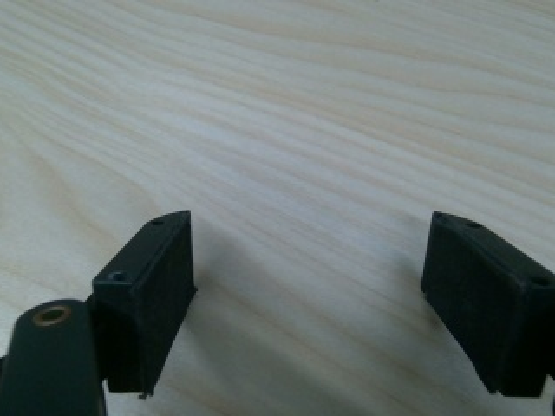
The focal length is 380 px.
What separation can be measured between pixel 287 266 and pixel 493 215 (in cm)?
6.6

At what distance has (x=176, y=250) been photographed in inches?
3.03

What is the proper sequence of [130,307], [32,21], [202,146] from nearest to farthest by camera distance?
[130,307] < [202,146] < [32,21]

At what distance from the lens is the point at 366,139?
0.129 m

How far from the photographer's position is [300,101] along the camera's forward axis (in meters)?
0.136

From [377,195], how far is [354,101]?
0.127 ft

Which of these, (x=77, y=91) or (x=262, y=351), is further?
(x=77, y=91)

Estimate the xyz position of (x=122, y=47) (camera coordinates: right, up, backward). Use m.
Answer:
(-0.062, 0.064, -0.148)

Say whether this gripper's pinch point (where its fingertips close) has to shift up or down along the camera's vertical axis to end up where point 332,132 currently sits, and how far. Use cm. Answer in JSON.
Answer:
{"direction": "up", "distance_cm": 3.2}

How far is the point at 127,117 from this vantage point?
0.436 feet

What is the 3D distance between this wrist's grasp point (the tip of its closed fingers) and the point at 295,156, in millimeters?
27

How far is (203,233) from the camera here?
113mm

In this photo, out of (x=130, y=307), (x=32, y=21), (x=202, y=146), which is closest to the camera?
(x=130, y=307)

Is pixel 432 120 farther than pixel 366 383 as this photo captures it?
Yes

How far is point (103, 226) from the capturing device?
114 mm

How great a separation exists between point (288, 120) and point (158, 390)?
0.303 ft

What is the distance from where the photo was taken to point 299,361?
0.321 ft

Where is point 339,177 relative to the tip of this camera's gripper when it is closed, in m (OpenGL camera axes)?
(0.013, 0.016, -0.010)

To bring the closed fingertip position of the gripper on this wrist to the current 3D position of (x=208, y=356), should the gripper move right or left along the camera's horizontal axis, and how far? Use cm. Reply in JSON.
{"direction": "left", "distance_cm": 2.5}

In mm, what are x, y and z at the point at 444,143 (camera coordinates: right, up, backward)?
(57, 22, -129)

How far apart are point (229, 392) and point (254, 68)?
11.1cm

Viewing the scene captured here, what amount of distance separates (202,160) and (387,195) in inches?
2.41

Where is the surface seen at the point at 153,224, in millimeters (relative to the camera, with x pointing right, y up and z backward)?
(-27, -4, -82)

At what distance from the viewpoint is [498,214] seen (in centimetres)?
11.7

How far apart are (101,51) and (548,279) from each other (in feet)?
0.526

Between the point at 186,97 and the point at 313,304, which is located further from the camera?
the point at 186,97

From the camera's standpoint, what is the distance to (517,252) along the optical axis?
7.0 centimetres
